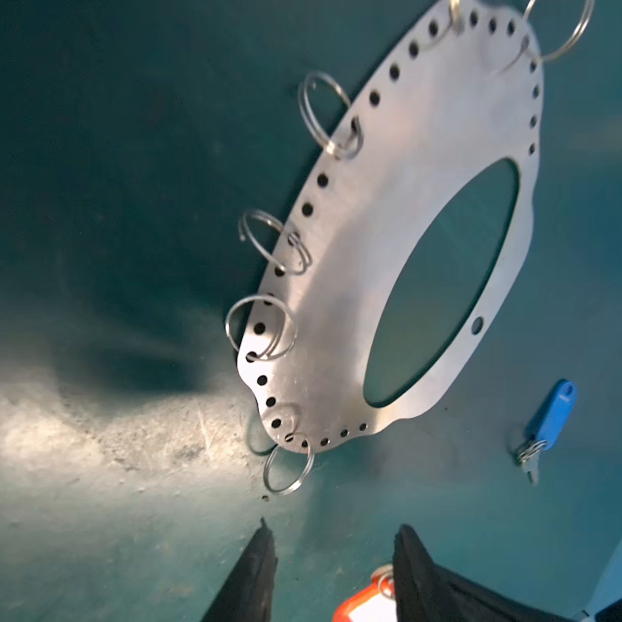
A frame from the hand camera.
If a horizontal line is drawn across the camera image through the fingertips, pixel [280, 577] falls below it.
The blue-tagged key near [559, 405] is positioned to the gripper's right.
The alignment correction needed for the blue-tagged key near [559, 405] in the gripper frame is 160 millimeters to the right and 56 millimeters down.
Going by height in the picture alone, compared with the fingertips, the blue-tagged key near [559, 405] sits higher.
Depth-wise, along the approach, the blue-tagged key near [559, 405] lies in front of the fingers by 135 millimeters.
